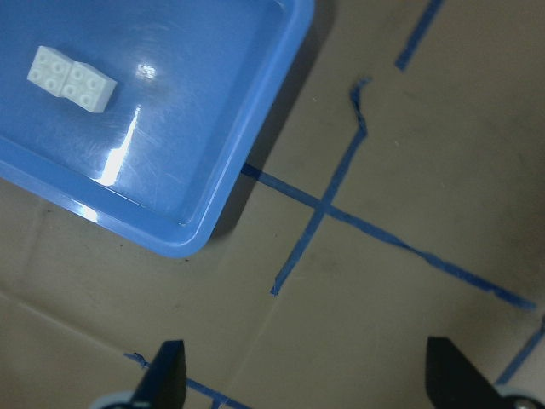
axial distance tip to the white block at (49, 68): 19.8 centimeters
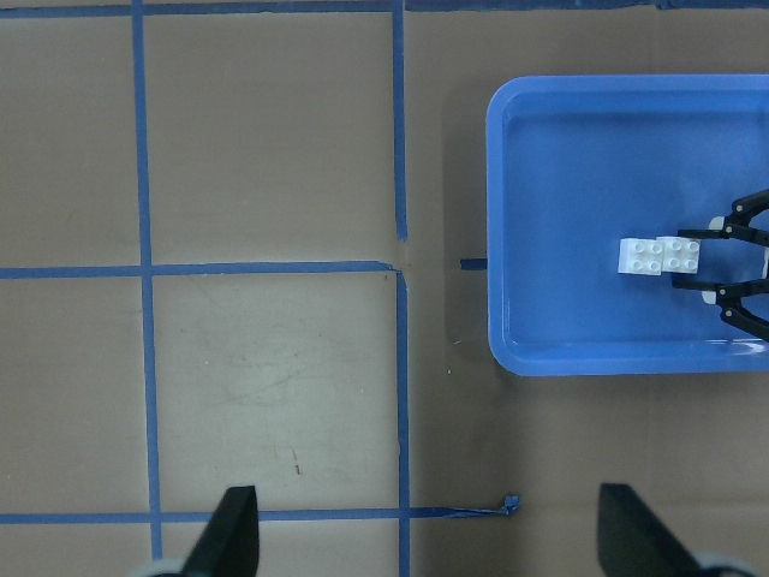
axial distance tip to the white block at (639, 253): 35.5 centimeters
